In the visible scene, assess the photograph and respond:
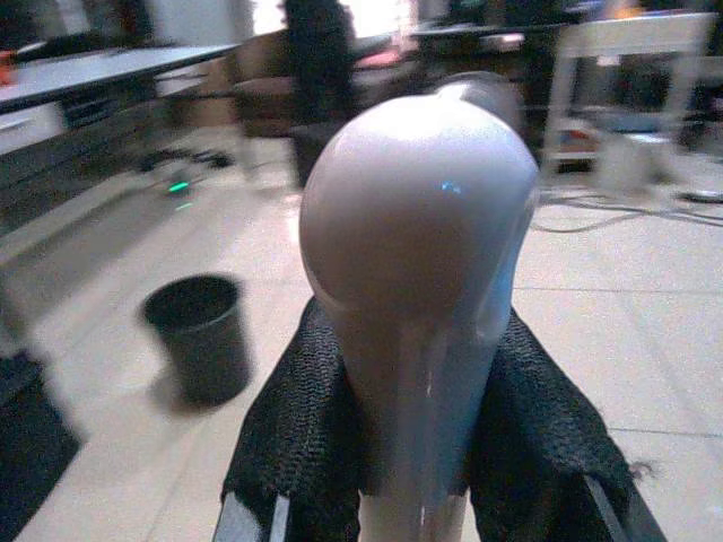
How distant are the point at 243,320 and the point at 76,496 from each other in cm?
45.7

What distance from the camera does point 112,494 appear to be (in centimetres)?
88.7

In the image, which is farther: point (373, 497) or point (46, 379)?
point (46, 379)

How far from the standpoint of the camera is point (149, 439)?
98.3 centimetres

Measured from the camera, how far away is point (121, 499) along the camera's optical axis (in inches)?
34.43

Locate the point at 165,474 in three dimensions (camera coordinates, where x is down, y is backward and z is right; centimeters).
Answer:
(40.4, -91.0, -39.0)

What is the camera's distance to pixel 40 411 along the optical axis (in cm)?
88.0

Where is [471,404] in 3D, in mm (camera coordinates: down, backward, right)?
(18, -63, 15)

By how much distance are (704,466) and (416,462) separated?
3.581ft

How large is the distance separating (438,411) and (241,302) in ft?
3.242

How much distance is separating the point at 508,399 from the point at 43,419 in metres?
1.074

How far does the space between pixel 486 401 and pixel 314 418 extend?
28 mm

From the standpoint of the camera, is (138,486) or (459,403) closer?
(459,403)

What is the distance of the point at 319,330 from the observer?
6.8 cm

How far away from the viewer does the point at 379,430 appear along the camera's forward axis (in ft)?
0.212

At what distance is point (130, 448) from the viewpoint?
3.176 ft

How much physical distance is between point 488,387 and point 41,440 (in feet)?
3.519

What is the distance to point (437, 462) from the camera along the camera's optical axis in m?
0.068

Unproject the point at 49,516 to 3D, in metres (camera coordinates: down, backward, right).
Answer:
(0.458, -0.860, -0.584)

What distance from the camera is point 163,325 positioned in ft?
3.466

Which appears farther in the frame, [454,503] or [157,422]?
[157,422]
